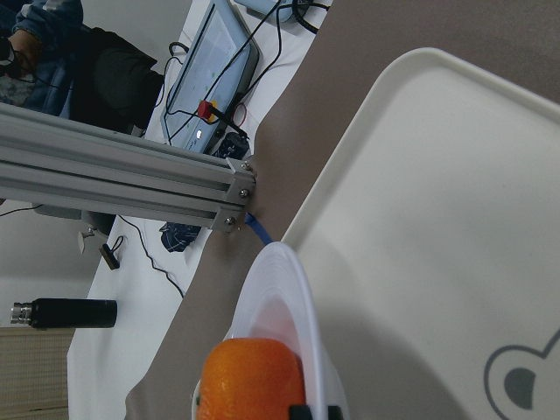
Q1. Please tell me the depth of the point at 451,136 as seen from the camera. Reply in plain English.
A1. 22.3 cm from the camera.

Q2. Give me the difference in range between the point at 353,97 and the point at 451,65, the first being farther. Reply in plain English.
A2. About 6.5 cm.

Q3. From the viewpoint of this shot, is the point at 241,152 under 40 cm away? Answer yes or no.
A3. no

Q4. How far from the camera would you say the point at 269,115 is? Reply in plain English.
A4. I'd estimate 37.8 cm.

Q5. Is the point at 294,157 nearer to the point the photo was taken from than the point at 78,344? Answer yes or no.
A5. yes

